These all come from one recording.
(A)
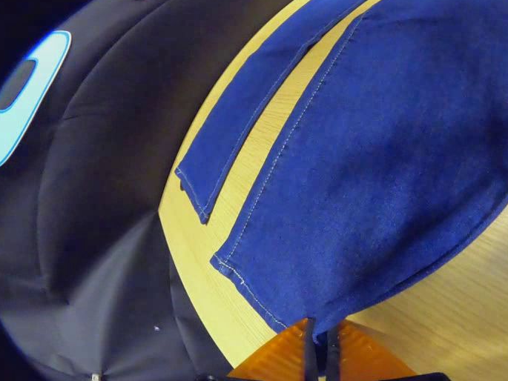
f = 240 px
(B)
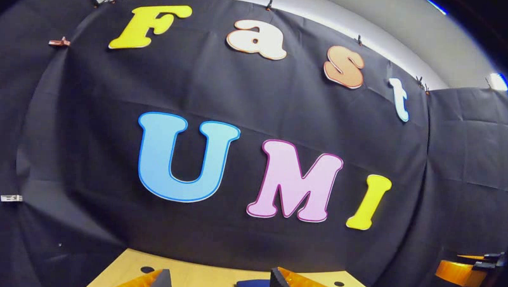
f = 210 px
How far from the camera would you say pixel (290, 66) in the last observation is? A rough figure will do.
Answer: 68 cm
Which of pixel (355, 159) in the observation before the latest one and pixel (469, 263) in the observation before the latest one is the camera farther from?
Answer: pixel (355, 159) in the observation before the latest one
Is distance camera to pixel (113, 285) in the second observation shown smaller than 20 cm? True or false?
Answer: false
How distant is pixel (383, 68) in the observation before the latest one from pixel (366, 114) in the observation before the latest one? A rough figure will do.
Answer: 5 cm
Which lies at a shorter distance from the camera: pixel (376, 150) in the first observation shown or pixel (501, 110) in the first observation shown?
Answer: pixel (501, 110) in the first observation shown
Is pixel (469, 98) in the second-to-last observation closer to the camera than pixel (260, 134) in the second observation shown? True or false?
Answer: true
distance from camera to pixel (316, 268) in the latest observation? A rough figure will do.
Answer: 73 cm
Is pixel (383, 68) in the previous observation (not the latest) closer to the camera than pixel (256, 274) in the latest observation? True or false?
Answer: true
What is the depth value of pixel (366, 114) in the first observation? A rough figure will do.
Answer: 16 cm
